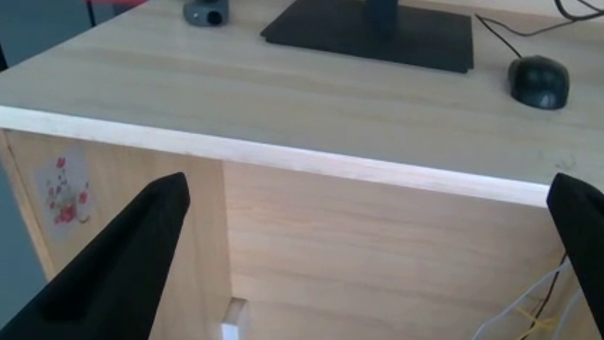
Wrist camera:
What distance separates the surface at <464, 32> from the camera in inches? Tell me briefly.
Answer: Somewhere near 21.7 in.
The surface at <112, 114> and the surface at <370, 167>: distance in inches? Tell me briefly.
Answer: ~7.6 in
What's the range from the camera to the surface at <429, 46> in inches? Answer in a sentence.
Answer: The camera is 19.9 in from the surface at <429, 46>.
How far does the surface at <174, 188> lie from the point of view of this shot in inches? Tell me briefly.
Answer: 4.9 in, roughly.
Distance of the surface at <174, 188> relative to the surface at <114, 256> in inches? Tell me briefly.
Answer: Estimated: 1.2 in.
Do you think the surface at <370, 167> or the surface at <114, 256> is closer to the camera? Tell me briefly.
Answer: Closer: the surface at <114, 256>
